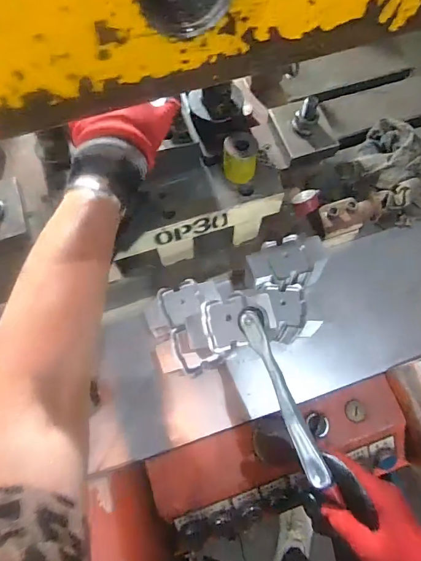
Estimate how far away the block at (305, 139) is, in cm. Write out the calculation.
Edge pixels: (289, 103), (314, 160)
Real span across the line of sight ≈ 9.8 cm
Span in pixels = √((314 - 289)² + (160 - 103)²) = 62 px
Focal length ≈ 390 px
Distance from the camera = focal length · real span / span in pixels = 390 · 9.8 / 62 = 61.6 cm
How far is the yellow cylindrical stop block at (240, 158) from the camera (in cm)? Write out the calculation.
Edge pixels: (241, 132), (239, 185)
Real span across the line of sight ≈ 6.6 cm
Span in pixels = √((241 - 239)² + (185 - 132)²) = 53 px
Distance from the camera = focal length · real span / span in pixels = 390 · 6.6 / 53 = 48.6 cm
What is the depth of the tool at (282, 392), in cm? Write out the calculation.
Edge pixels: (244, 309), (324, 490)
Real span across the line of sight ≈ 18.4 cm
Span in pixels = √((324 - 244)² + (490 - 309)²) = 198 px
Distance from the camera = focal length · real span / span in pixels = 390 · 18.4 / 198 = 36.2 cm
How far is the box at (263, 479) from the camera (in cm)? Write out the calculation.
Edge pixels: (157, 507), (405, 417)
Real span across the line of sight ≈ 35.8 cm
Span in pixels = √((405 - 157)² + (507 - 417)²) = 264 px
Distance from the camera = focal length · real span / span in pixels = 390 · 35.8 / 264 = 52.9 cm
